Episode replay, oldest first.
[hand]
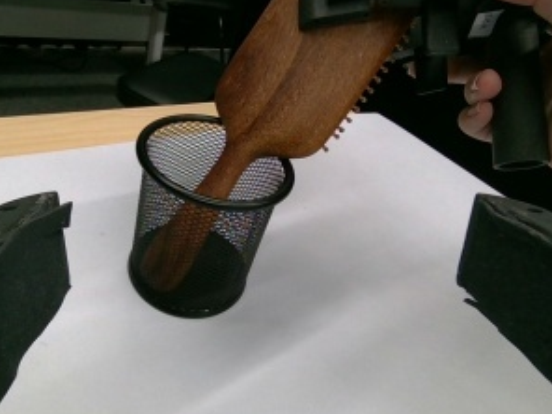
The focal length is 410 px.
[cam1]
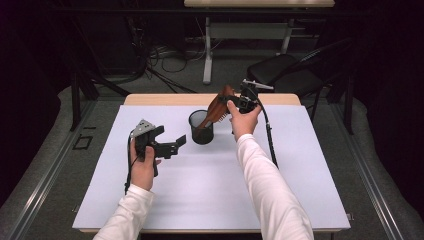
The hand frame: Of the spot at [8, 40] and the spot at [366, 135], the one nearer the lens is the spot at [366, 135].
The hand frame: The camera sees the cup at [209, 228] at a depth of 0.208 m.
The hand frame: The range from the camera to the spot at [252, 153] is 0.243 m.
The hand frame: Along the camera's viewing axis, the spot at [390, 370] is 0.274 m out.
